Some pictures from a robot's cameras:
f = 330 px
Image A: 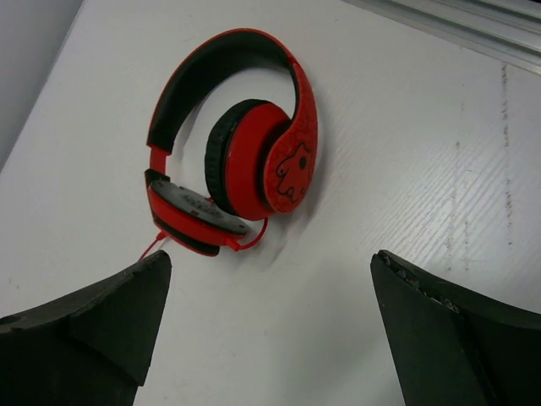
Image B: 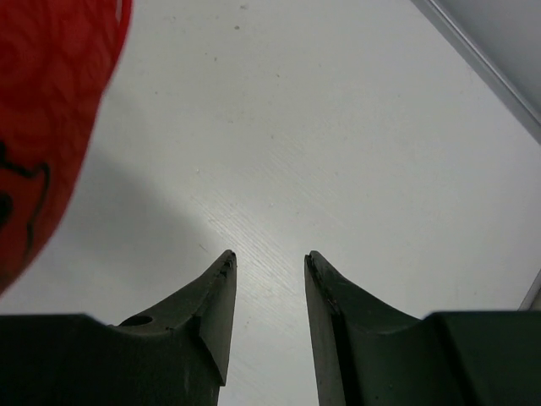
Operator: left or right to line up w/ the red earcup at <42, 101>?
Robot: Left
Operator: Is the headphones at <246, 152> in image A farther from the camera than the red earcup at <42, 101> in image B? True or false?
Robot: True
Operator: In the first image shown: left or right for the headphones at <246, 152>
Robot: Left
